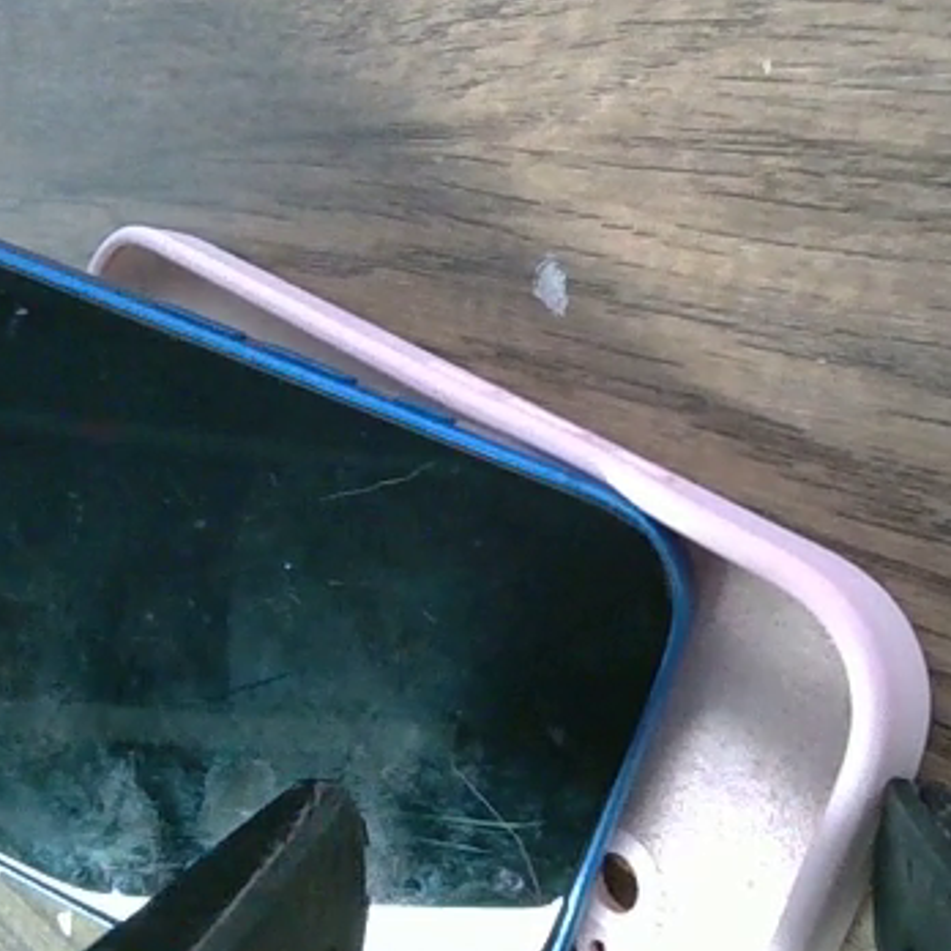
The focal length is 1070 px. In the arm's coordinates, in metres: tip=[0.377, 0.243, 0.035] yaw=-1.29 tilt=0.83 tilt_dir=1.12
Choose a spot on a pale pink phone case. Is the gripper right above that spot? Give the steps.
Pale pink phone case: pixel (799, 709)
Spot straight below the gripper: (722, 811)
Gap right in the picture: about 0.010 m
Gap up in the picture: about 0.012 m
Picture right, in the arm's axes = (cos(yaw), sin(yaw)) = (cos(-1.29), sin(-1.29)) = (0.277, -0.961)
Picture up, in the arm's axes = (-sin(yaw), cos(yaw)) = (0.961, 0.277)
Move = gap right * picture right + gap up * picture up = 0.010 * (0.277, -0.961) + 0.012 * (0.961, 0.277) = (0.014, -0.006) m
Target = tip + move = (0.377, 0.243) + (0.014, -0.006) = (0.391, 0.237) m
Distance to move = sqrt(0.014^2 + (-0.006)^2) = 0.015 m
Lined up (within 0.02 m)? 0.015 < 0.02, so yes
